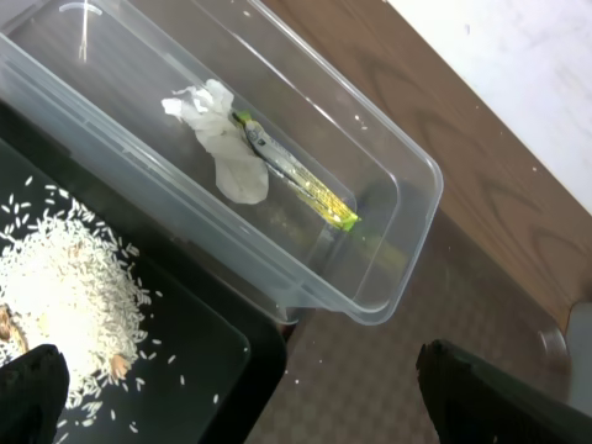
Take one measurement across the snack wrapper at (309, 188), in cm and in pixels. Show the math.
Real span ~ 12.8 cm
Endpoints: (233, 117), (352, 228)
Span in pixels = sqrt((352 - 233)**2 + (228 - 117)**2) = 163 px
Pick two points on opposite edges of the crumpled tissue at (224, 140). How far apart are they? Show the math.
Real span ~ 10.6 cm
Endpoints: (187, 87), (265, 198)
Span in pixels = sqrt((265 - 187)**2 + (198 - 87)**2) = 136 px
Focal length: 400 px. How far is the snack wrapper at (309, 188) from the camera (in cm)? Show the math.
Distance = focal length * real span / span in pixels = 400 * 12.8 / 163 = 31.4 cm
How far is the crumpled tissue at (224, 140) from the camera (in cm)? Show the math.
Distance = focal length * real span / span in pixels = 400 * 10.6 / 136 = 31.2 cm
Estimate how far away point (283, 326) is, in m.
0.321
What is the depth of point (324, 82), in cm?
27.7
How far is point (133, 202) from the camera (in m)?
0.274
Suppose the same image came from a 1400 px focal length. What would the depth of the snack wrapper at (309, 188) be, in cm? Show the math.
Distance = focal length * real span / span in pixels = 1400 * 12.8 / 163 = 109.9 cm
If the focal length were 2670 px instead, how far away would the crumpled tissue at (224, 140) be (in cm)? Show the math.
Distance = focal length * real span / span in pixels = 2670 * 10.6 / 136 = 208.1 cm
